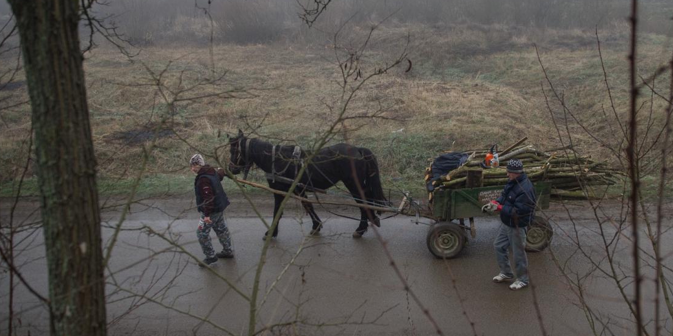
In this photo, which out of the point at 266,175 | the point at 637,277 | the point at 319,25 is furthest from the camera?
the point at 319,25

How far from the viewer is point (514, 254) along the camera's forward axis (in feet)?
20.6

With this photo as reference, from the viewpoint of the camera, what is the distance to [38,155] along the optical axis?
2.34 m

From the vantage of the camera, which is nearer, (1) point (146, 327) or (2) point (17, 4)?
(2) point (17, 4)

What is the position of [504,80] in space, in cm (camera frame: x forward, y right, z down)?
(1902, 602, -312)

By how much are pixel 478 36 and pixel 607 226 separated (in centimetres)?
1772

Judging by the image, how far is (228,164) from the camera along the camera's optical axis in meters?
9.43

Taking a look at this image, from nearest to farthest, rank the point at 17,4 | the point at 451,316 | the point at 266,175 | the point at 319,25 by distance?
1. the point at 17,4
2. the point at 451,316
3. the point at 266,175
4. the point at 319,25

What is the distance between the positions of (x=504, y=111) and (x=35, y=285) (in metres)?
12.3

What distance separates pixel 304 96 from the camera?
17.4 m

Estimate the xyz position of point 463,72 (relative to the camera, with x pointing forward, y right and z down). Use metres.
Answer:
(20.22, 4.83, -3.62)

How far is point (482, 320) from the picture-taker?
5.80 metres

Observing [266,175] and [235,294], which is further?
[266,175]

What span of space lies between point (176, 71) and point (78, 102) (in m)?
18.2

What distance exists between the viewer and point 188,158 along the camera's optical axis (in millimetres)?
12796

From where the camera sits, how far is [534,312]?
5882 millimetres

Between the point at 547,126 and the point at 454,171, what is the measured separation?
8.34m

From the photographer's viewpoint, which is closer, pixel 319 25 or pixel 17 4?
pixel 17 4

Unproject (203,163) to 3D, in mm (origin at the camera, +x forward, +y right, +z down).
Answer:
(7374, -1858, -60)

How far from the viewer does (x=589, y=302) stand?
6.07 metres

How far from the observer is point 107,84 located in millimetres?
17775

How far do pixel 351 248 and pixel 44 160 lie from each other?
5.95 m

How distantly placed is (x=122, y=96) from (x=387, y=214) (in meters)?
11.5
